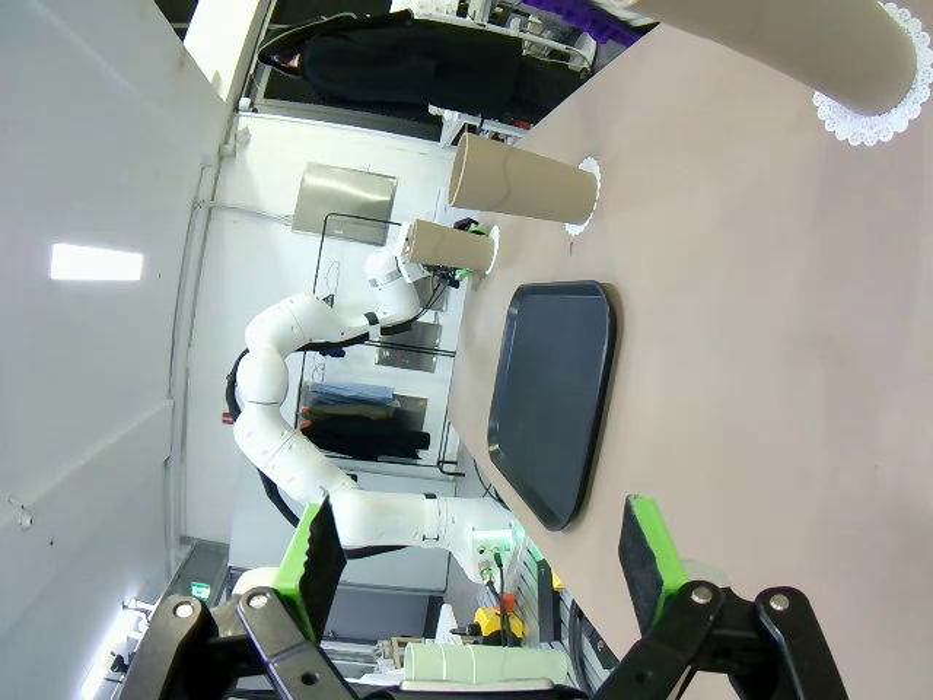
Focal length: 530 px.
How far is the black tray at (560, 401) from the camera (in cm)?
60.3
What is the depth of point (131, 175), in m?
2.551
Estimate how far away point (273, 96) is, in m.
4.094
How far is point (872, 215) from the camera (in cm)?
21.4
